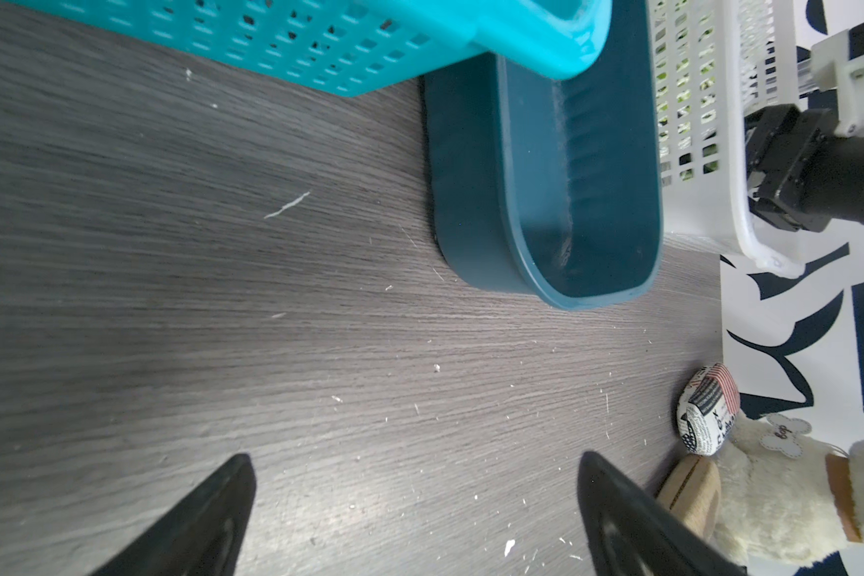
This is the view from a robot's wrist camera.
Side of the printed ball at pixel (706, 411) with respect to the end effector: left or right? Answer: Hmm, right.
How far forward is the printed ball at pixel (706, 411), measured from the fingertips along where the gripper points? Answer: About 21 centimetres along the axis.
